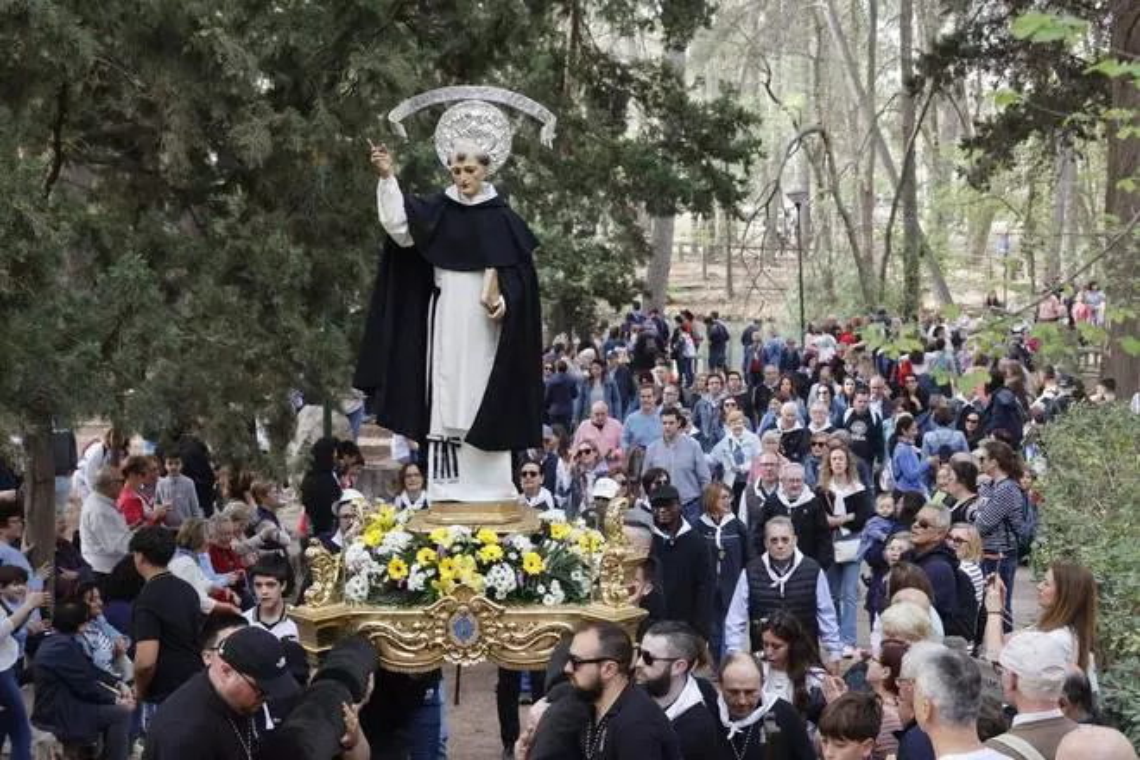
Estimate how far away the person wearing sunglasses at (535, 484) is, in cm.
2119.0
